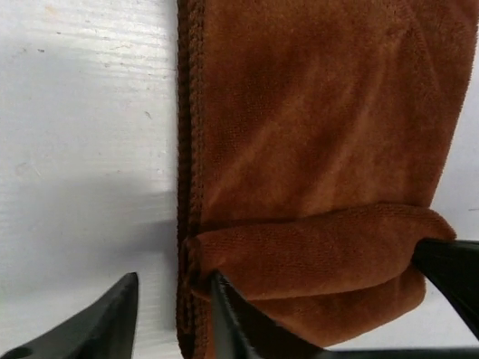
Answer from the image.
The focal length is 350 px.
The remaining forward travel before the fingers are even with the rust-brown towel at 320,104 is 2.6 inches.
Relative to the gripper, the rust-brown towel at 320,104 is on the right.
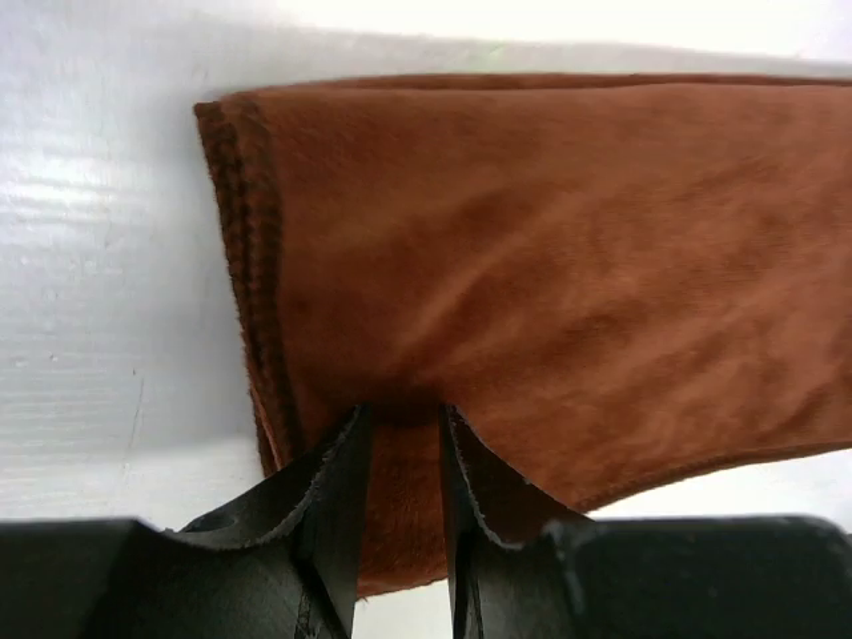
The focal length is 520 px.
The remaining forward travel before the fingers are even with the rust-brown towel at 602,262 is 1.4 inches.
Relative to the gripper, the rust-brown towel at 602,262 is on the right.
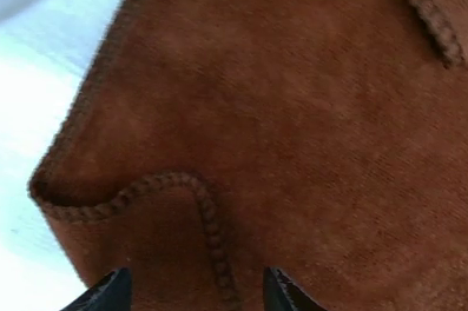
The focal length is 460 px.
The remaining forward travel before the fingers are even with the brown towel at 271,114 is 1.4 inches.
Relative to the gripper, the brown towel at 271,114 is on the right.
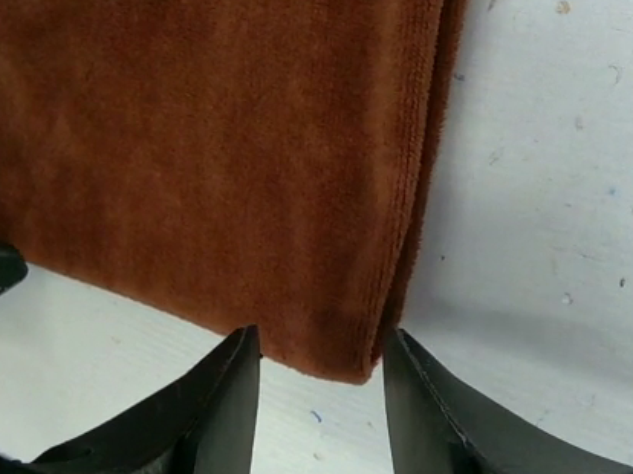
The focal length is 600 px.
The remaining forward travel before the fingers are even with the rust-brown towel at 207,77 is 2.5 inches.
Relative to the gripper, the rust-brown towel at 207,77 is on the left.
